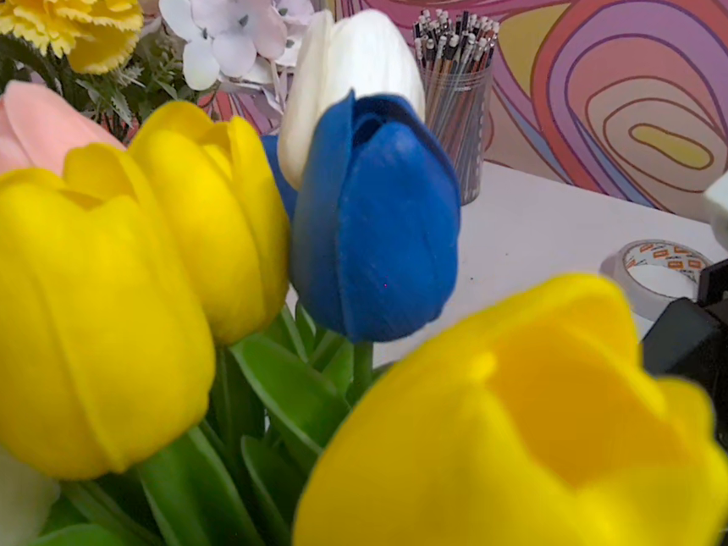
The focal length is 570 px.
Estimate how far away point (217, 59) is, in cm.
25.9
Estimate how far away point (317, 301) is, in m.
0.103
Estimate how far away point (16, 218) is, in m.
0.072
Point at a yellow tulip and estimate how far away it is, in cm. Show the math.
Pixel: (80, 325)
Opposite edges: (16, 171), (132, 464)
Span in pixels = √((132 − 16)² + (464 − 171)²) = 315 px
Physical span ≈ 4.1 cm
Distance from the camera = focal length × physical span ÷ span in pixels = 570 × 4.1 ÷ 315 = 7.4 cm
